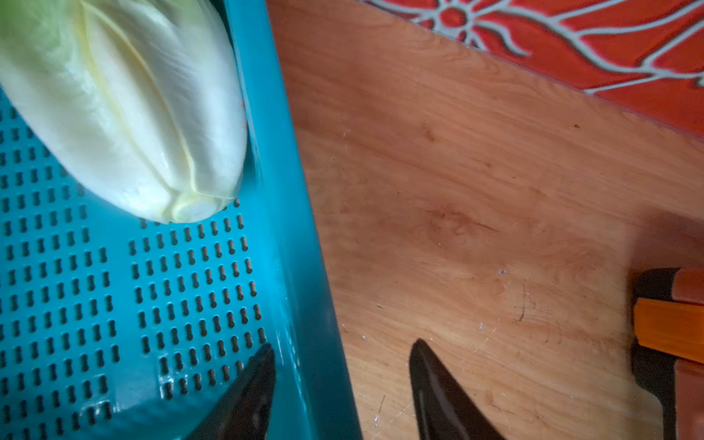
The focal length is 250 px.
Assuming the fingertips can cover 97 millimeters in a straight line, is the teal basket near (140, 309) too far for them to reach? yes
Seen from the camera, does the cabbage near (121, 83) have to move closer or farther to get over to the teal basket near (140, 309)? farther
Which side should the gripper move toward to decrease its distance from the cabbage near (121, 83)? left
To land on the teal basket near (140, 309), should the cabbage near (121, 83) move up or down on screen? down
